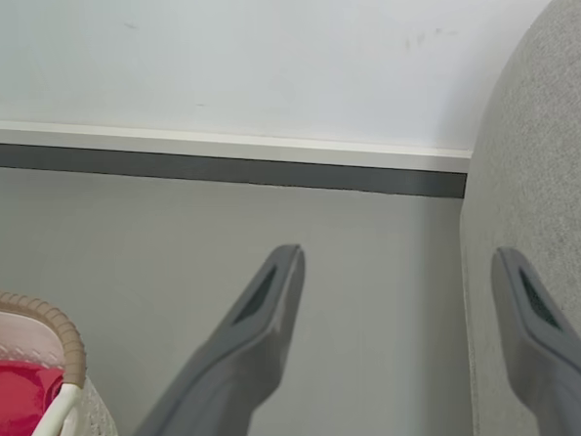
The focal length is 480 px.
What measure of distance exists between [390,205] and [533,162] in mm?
356

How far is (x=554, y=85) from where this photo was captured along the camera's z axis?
0.217 meters

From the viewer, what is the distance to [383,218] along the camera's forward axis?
0.558m

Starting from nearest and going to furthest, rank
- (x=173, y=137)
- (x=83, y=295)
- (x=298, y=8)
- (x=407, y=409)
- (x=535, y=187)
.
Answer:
(x=535, y=187), (x=407, y=409), (x=298, y=8), (x=83, y=295), (x=173, y=137)

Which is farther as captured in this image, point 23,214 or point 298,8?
point 23,214

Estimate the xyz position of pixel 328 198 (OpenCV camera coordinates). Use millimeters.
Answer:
(46, -24, 585)

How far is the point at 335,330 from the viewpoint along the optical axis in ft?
1.519

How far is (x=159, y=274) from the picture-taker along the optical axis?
529 mm

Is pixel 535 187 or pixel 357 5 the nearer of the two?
pixel 535 187

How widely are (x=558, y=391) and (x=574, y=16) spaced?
242 millimetres

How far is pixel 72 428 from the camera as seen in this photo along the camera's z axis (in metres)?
0.291

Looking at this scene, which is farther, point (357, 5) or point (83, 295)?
point (83, 295)

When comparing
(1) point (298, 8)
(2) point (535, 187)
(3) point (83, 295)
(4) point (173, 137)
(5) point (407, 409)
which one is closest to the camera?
(2) point (535, 187)

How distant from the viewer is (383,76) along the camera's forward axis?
0.481 meters

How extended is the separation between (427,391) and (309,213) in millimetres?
249

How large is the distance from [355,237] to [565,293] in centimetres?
38.2

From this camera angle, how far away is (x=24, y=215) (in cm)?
60.2

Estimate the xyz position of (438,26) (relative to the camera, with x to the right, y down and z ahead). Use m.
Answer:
(0.136, -0.180, 0.432)

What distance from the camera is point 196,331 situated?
477 mm

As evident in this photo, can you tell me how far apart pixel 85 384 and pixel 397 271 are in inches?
12.06

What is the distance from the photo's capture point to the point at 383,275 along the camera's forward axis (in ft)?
1.647

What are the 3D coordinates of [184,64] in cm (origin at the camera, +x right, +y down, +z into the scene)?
(-10.5, -15.6, 52.3)

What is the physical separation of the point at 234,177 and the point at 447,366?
339mm
